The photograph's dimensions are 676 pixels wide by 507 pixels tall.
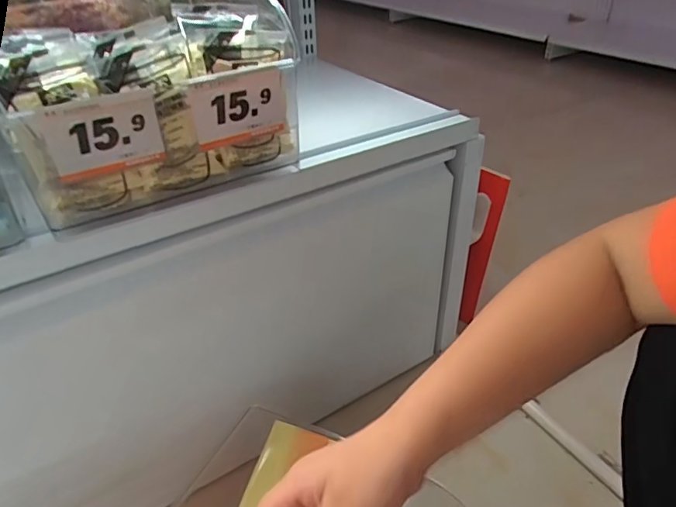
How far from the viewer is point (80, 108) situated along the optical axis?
0.364 metres

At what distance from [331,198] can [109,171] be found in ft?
0.737

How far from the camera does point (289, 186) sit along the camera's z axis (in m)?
0.510

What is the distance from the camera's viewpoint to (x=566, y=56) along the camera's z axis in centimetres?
188.8

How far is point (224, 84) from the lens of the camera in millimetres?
409

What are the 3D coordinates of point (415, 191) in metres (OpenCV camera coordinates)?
(0.094, -0.076, 0.610)

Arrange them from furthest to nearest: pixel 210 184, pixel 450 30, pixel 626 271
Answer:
pixel 450 30 → pixel 210 184 → pixel 626 271

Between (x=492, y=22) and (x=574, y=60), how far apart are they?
554 mm

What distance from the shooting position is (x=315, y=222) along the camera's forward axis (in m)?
0.556

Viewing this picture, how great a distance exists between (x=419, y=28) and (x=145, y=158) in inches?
100.99

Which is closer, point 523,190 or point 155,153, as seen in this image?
point 155,153

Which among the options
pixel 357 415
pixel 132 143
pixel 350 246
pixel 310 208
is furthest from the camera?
pixel 357 415

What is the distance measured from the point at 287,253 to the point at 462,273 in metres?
0.313

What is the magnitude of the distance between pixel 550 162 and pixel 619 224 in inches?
40.65

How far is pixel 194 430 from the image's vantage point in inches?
23.34

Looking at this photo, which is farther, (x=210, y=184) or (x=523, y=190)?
(x=523, y=190)

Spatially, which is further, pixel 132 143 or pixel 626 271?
pixel 132 143

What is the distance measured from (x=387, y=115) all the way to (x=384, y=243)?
216 millimetres

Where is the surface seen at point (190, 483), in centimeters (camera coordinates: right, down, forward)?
(-17.8, 27.7, 60.0)

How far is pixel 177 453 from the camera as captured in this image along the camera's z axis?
58.7 cm

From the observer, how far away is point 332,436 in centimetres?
53.5

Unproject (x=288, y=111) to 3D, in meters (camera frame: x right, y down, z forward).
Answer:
(-0.046, -0.132, 0.461)

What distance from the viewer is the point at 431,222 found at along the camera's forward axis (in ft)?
2.140
